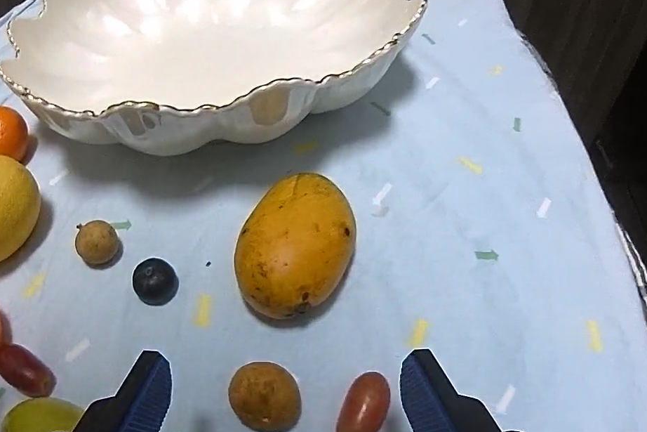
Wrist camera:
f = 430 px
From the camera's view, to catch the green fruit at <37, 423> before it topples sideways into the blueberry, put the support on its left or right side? right
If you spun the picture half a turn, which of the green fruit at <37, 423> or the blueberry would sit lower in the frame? the blueberry
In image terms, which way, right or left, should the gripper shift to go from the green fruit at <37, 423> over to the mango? right
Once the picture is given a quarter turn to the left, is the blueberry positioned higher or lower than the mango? lower
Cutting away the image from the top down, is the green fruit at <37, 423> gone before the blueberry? no
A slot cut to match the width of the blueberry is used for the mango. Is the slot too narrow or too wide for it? too narrow
